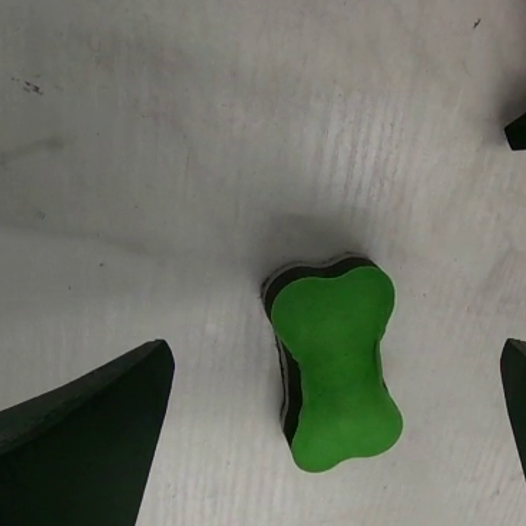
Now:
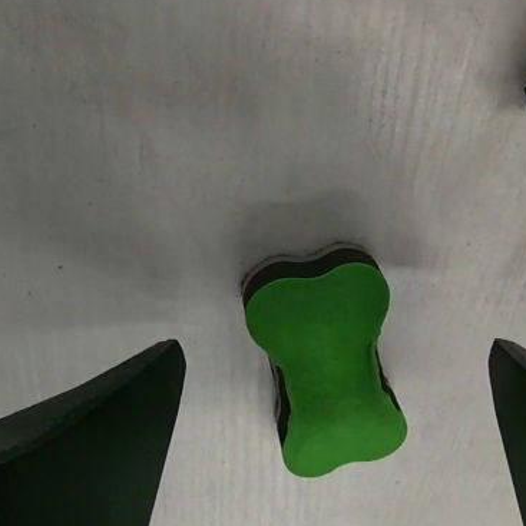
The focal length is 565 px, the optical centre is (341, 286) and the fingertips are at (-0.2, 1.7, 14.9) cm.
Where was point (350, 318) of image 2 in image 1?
[361, 317]
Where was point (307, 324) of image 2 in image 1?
[324, 320]
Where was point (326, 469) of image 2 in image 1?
[328, 464]
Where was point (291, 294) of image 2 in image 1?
[312, 291]
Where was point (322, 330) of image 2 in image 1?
[337, 327]
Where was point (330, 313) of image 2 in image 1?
[344, 310]
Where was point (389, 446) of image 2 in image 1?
[385, 442]
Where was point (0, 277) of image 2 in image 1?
[45, 272]
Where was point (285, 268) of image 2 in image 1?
[305, 271]
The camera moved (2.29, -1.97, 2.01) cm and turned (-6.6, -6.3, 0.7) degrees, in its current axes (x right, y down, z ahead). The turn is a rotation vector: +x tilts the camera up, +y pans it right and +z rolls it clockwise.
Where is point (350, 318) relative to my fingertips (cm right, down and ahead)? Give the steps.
Same point in image 1: (361, 317)
Lens distortion: small
With the camera's turn undone = (361, 317) rotated by (6.6, 6.3, -0.7) degrees = (424, 251)
Disparity in x = 424 - 350 = 74 px
Pixels from centre = 424 - 341 = 83 px
Depth = (focal length * move right - pixels from centre * move ahead) / disparity = (565 * 2.29 - 83 * 2.01) / 74 = (1293.85 - 166.83) / 74 = 1127.02 / 74 = 15.2 cm
Right of the camera = (x - centre x) * depth / focal length = (350 - 341) * 15.2 / 565 = 0.2 cm
Down from the camera = (y - centre y) * depth / focal length = (318 - 286) * 15.2 / 565 = 0.9 cm
Offset = (right, down, depth) - fingertips = (0.2, 0.9, 15.2) - (-0.2, 1.7, 14.9) = (0.4, -0.8, 0.3) cm
Is that point where the fingertips would close? maybe
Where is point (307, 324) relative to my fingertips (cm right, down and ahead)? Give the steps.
Same point in image 1: (324, 320)
Lens distortion: small
With the camera's turn undone = (324, 320) rotated by (6.6, 6.3, -0.7) degrees = (386, 255)
Disparity in x = 386 - 307 = 79 px
Pixels from centre = 386 - 341 = 45 px
Depth = (focal length * move right - pixels from centre * move ahead) / disparity = (565 * 2.29 - 45 * 2.01) / 79 = (1293.85 - 90.45) / 79 = 1203.4 / 79 = 15.2 cm
Right of the camera = (x - centre x) * depth / focal length = (307 - 341) * 15.2 / 565 = -0.9 cm
Down from the camera = (y - centre y) * depth / focal length = (324 - 286) * 15.2 / 565 = 1.0 cm
Offset = (right, down, depth) - fingertips = (-0.9, 1.0, 15.2) - (-0.2, 1.7, 14.9) = (-0.7, -0.7, 0.3) cm
Is that point where the fingertips would close? maybe
